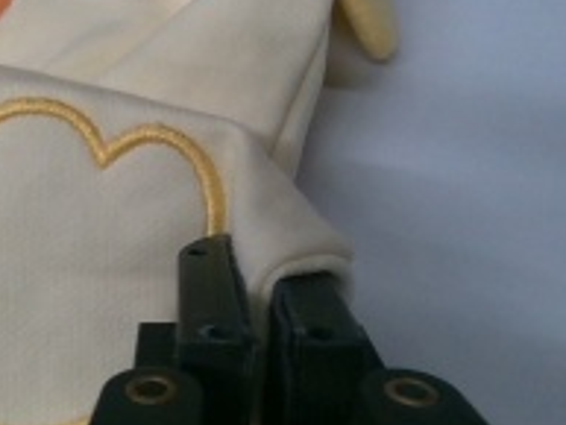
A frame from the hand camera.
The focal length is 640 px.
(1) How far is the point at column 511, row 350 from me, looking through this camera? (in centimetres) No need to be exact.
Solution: Roughly 12 centimetres
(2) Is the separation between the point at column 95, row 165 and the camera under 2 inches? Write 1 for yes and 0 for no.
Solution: 0
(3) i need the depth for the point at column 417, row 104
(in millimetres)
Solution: Roughly 149 millimetres
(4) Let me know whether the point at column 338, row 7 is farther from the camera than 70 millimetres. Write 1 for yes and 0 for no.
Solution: 1
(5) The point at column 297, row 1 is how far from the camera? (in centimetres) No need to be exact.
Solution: Roughly 13 centimetres
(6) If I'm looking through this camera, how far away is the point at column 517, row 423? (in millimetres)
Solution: Roughly 116 millimetres
